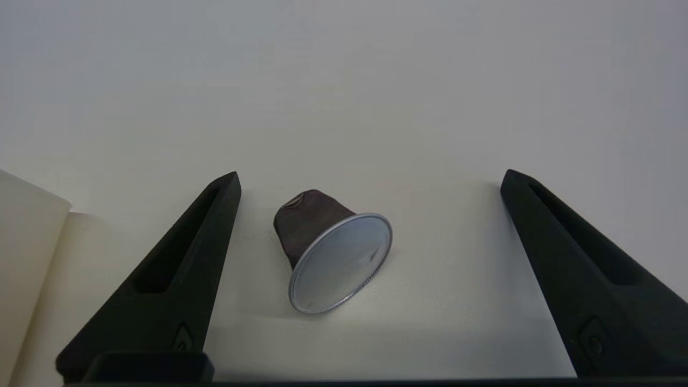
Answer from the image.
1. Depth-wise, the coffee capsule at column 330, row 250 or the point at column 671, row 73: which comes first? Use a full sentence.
Of the coffee capsule at column 330, row 250 and the point at column 671, row 73, the one in front from the camera's view is the coffee capsule at column 330, row 250.
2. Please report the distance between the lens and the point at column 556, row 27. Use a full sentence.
The camera sees the point at column 556, row 27 at a depth of 17.1 cm.
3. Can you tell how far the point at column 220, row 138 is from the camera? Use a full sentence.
The z-distance from the camera to the point at column 220, row 138 is 14.6 cm.
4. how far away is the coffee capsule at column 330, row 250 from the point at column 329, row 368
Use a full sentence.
The segment joining the point at column 329, row 368 and the coffee capsule at column 330, row 250 has a length of 4.1 cm.
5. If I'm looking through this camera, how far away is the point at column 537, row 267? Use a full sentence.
In this image, the depth of the point at column 537, row 267 is roughly 9.8 cm.
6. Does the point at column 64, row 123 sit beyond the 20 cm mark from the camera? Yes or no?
no
